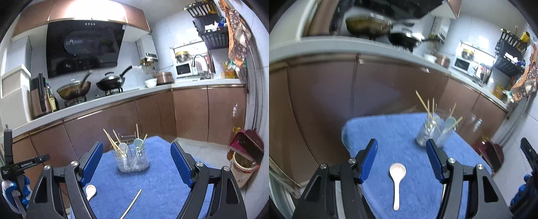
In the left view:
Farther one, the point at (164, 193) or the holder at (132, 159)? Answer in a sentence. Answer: Out of the point at (164, 193) and the holder at (132, 159), the one further from the camera is the holder at (132, 159).
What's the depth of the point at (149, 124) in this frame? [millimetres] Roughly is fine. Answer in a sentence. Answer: From the viewpoint of this photo, the point at (149, 124) is 953mm away.
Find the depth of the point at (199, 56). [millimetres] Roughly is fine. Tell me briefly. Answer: The scene depth at the point at (199, 56) is 1171mm.
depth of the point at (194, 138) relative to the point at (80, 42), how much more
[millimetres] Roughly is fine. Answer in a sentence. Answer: Along the optical axis, the point at (194, 138) lies beyond the point at (80, 42) by 443mm.
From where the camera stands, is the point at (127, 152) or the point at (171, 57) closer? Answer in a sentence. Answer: Between the point at (127, 152) and the point at (171, 57), the one more in the foreground is the point at (127, 152).
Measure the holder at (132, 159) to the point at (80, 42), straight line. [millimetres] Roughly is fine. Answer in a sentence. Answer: In the real scene, the holder at (132, 159) and the point at (80, 42) are separated by 1041mm, point to point.
